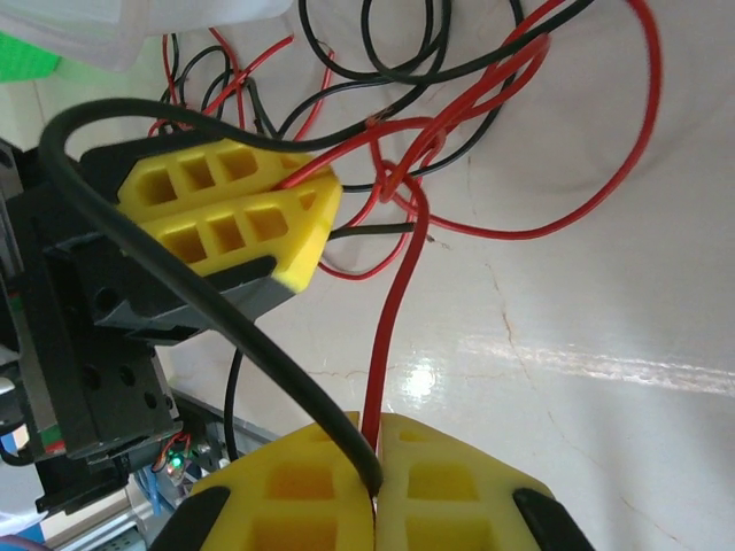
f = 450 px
camera-to-point at (686, 447) distance: 16.4cm
the point at (93, 302) vs the point at (709, 393) closest: the point at (93, 302)
range the point at (540, 439) to the point at (116, 257): 18.7cm
the point at (540, 439) camera distance: 20.5cm
closer to camera (the point at (530, 265) vs the point at (116, 257)): the point at (116, 257)
range to the point at (674, 503): 17.1cm
